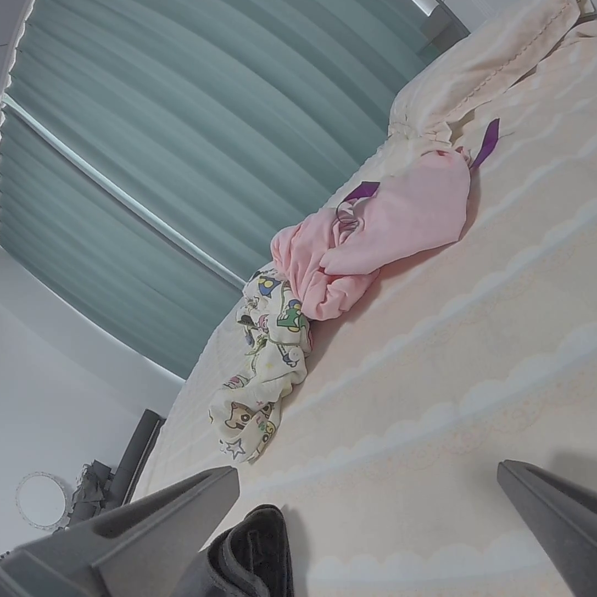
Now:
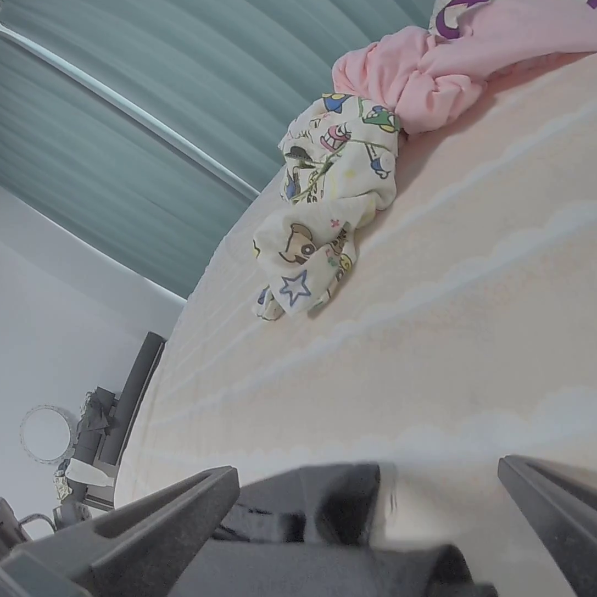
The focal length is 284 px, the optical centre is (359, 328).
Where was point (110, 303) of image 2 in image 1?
[108, 379]
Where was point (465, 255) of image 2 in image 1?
[319, 453]
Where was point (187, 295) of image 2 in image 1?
[183, 373]
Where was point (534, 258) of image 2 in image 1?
[343, 471]
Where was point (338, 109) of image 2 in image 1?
[269, 295]
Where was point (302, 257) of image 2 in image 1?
[241, 424]
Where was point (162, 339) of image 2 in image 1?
[158, 418]
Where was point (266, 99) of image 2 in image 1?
[251, 200]
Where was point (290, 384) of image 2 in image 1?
[236, 510]
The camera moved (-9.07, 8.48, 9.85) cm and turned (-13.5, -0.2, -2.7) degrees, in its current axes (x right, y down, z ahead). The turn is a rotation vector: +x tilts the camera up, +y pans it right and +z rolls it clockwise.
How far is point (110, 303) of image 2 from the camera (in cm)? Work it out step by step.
Same point in image 1: (108, 379)
Lens distortion: too large to triangulate
Estimated depth ≈ 204.2 cm
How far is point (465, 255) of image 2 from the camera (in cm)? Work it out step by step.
Same point in image 1: (319, 453)
Lens distortion: too large to triangulate
Estimated depth ≈ 14.1 cm
